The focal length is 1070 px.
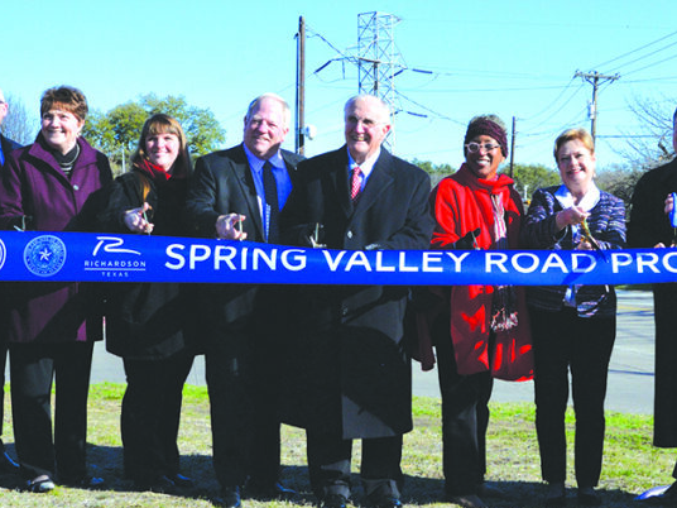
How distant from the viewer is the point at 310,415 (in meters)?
5.16

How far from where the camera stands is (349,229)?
5.20m

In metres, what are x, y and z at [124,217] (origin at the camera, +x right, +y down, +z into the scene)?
(-1.04, -0.17, 5.36)

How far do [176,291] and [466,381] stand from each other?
151 cm

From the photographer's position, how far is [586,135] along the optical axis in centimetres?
509

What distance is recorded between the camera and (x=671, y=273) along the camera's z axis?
500cm

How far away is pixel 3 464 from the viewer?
5.83 meters

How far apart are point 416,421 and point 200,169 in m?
3.49

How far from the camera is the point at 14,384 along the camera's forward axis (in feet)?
17.7

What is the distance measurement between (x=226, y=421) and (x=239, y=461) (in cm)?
20

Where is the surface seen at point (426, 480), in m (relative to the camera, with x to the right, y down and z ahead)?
(0.48, 1.24, 5.83)

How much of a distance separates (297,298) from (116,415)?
382 centimetres

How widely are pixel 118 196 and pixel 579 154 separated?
232 centimetres

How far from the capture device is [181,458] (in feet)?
21.4

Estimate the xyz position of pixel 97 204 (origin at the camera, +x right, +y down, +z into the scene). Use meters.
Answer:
(-1.22, -0.25, 5.60)

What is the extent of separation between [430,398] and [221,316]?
4658mm

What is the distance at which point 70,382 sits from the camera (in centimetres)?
563

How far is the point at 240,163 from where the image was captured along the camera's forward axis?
5370 millimetres
